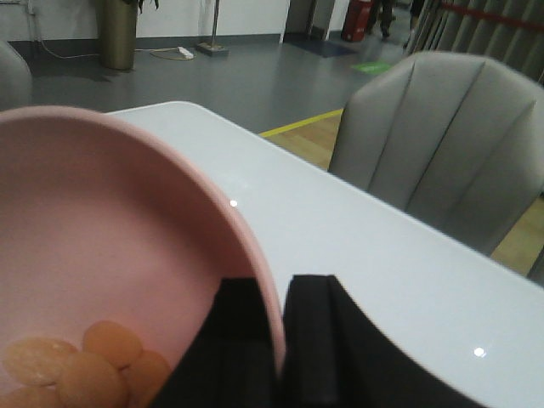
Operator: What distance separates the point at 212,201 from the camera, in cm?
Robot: 11.7cm.
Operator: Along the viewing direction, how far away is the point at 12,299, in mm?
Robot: 158mm.
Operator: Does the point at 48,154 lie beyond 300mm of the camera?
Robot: No.
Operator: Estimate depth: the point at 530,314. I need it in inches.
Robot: 19.9in.
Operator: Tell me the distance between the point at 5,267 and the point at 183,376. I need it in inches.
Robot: 4.4in.
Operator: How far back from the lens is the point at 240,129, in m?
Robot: 0.808m.
